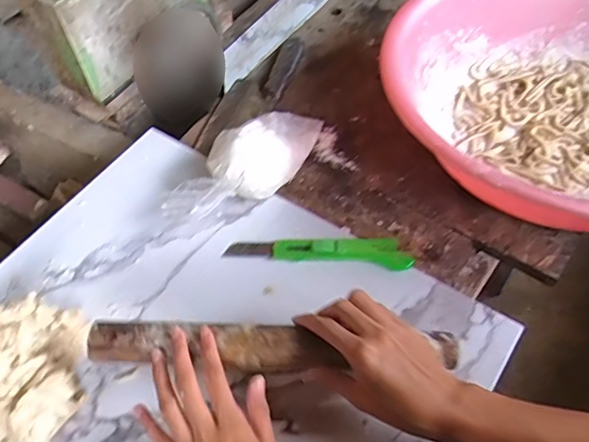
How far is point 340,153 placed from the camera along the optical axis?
64.1 cm

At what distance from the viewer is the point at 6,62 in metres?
1.519

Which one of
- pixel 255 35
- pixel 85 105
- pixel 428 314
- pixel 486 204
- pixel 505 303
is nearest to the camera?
pixel 428 314

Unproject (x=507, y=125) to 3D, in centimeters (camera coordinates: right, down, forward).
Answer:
(25.7, -11.6, 63.6)

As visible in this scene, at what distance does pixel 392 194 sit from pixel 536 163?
0.526 feet

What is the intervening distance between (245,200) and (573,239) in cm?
35.0

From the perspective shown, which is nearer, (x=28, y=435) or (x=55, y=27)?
(x=28, y=435)

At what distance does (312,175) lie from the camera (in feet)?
2.050

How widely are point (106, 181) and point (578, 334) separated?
1.457 metres

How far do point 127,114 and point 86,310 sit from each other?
562mm

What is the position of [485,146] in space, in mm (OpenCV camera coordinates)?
(223, -88, 617)

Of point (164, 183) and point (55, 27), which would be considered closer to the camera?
point (164, 183)

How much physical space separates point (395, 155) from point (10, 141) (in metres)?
0.937

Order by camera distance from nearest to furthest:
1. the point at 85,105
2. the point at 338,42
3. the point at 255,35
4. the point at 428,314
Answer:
the point at 428,314 → the point at 338,42 → the point at 85,105 → the point at 255,35

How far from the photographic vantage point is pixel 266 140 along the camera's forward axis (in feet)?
1.879

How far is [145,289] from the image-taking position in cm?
53.8

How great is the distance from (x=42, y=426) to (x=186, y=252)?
0.706ft

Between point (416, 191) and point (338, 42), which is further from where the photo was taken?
point (338, 42)

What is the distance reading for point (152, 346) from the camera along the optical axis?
16.43 inches

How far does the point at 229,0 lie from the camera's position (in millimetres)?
2416

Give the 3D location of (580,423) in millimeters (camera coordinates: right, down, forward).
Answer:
(194, 138, 368)

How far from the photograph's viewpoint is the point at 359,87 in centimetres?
70.9

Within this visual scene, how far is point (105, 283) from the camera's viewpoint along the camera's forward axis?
1.785 ft
